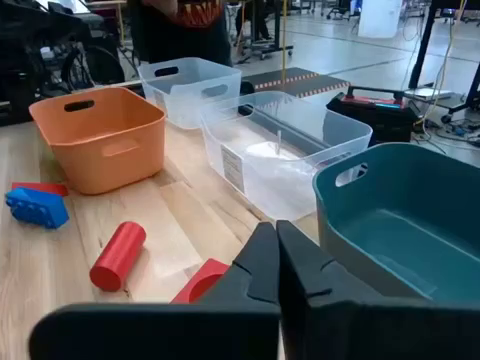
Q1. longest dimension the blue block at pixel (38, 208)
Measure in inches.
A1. It's 2.7 in long.

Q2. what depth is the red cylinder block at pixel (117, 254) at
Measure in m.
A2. 0.280 m from the camera.

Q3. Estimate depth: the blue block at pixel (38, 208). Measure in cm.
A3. I'd say 34.1 cm.

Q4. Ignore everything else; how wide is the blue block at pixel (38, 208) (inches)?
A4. Somewhere near 1.4 in.

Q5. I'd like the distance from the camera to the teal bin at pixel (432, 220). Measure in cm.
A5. Maybe 32.6 cm.

